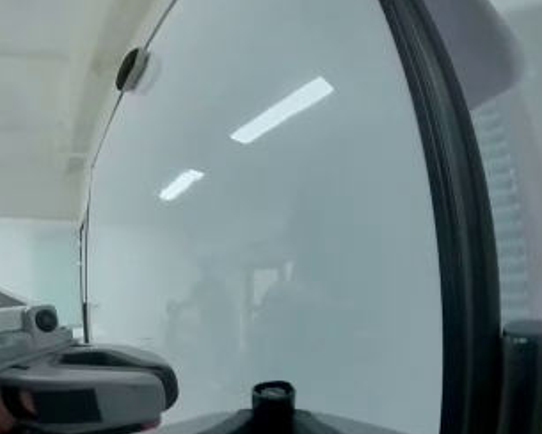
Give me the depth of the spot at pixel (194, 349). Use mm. 248 mm
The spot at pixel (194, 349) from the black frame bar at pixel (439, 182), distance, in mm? 258 mm
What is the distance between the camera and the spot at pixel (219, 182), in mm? 243 mm
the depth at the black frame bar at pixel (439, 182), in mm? 96 mm
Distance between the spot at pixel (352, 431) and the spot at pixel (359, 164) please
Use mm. 120 mm
